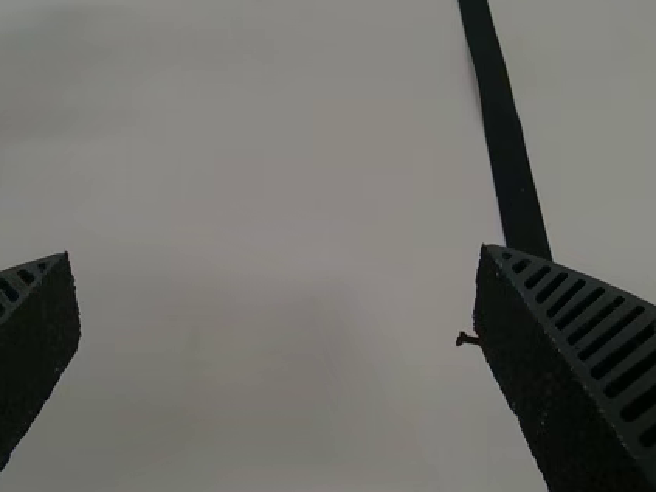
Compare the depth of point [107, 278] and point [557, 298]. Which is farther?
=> Point [107, 278].
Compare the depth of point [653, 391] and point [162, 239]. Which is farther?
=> Point [162, 239].
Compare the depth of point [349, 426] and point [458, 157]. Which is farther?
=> Point [458, 157].
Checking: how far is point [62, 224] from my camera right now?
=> 35.1 cm.
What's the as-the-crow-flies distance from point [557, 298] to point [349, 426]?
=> 19.3 cm.
